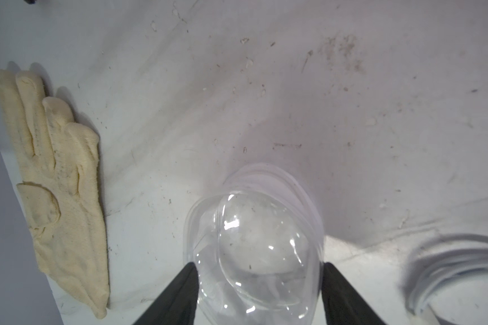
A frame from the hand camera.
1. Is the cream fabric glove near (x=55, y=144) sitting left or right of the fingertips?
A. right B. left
B.
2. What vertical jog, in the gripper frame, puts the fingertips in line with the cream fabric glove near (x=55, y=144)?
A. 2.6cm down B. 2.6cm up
B.
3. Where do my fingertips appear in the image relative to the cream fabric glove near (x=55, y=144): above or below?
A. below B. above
A.
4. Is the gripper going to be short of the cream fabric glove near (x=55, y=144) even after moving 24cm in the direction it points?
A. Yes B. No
B.
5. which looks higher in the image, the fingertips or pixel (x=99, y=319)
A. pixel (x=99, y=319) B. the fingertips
B.
